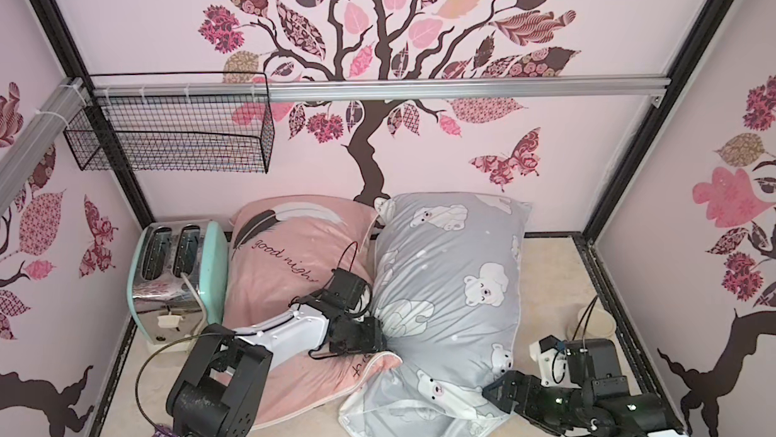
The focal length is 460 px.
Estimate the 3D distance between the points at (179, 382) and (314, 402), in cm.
38.8
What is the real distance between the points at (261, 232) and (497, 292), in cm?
53.1
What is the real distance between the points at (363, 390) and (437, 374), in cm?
15.6
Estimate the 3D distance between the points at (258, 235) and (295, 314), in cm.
42.2
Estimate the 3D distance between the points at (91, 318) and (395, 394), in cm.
61.5
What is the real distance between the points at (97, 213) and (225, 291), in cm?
33.8
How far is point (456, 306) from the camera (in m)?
0.859
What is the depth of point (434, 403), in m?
0.853
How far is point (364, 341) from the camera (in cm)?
88.6
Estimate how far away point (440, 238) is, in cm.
97.8
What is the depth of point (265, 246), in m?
1.005
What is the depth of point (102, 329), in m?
0.963
